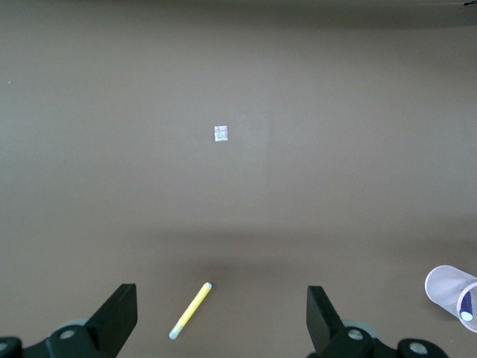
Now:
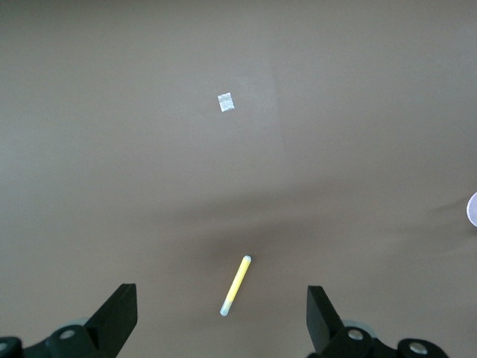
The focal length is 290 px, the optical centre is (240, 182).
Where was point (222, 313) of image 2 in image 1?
[171, 336]
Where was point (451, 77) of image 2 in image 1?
[427, 156]
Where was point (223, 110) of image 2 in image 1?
[216, 139]
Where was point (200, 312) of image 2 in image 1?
[150, 331]
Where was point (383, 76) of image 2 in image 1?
[367, 142]
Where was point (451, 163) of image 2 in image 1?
[416, 235]
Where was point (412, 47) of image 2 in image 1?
[397, 123]
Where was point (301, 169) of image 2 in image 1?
[277, 210]
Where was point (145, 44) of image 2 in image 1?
[160, 66]
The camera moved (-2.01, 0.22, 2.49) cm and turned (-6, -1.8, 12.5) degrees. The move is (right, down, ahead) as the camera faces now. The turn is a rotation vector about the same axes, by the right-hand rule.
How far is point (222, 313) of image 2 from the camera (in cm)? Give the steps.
In image 1: (171, 336)
Lens distortion: small
Without the rotation = (171, 336) rotated by (6, 1.8, -12.5) degrees = (213, 308)
Disparity in x = 213 - 222 = -9 px, too small to triangulate
Depth by eye ≈ 57.7 cm
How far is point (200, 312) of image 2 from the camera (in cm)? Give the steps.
In image 1: (150, 331)
Lens distortion: small
Without the rotation = (150, 331) rotated by (6, 1.8, -12.5) degrees = (193, 308)
Disparity in x = 193 - 200 = -7 px, too small to triangulate
Depth by eye ≈ 58.4 cm
